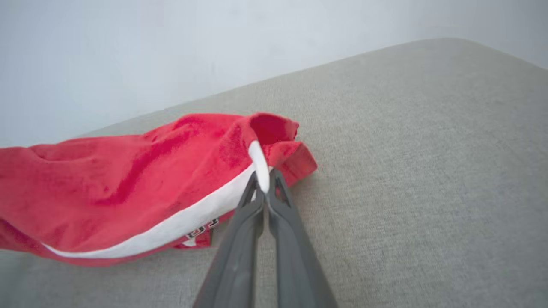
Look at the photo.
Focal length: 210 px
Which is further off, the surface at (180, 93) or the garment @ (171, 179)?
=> surface at (180, 93)
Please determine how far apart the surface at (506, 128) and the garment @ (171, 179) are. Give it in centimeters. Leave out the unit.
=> 30.3
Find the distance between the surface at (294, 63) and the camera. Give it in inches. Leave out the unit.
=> 21.6
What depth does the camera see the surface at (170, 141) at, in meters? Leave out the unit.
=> 0.205
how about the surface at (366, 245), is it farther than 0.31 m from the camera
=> No.
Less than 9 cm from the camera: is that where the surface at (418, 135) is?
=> No.
